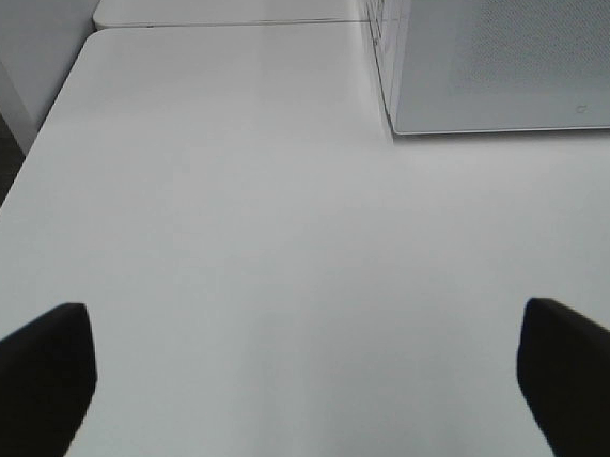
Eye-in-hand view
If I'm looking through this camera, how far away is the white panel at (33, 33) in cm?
55.2 cm
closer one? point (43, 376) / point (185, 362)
Point (43, 376)
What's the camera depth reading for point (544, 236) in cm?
41.4 cm
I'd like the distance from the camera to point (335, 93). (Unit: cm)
55.4 cm
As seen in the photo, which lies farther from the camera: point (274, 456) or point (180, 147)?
Point (180, 147)
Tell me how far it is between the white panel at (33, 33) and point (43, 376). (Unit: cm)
56.1 cm
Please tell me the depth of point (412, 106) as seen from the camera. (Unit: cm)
46.4 cm
